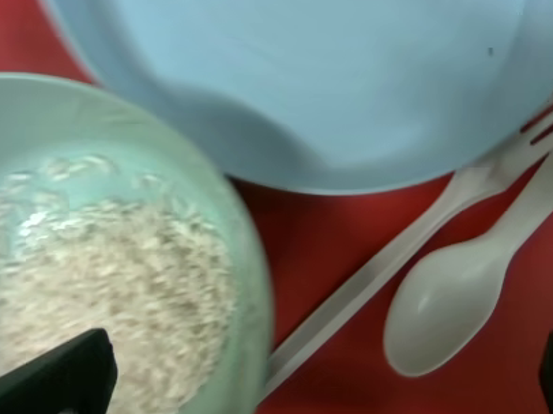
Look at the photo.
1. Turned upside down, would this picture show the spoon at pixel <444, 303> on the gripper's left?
yes
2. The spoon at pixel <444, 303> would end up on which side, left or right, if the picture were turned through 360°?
right
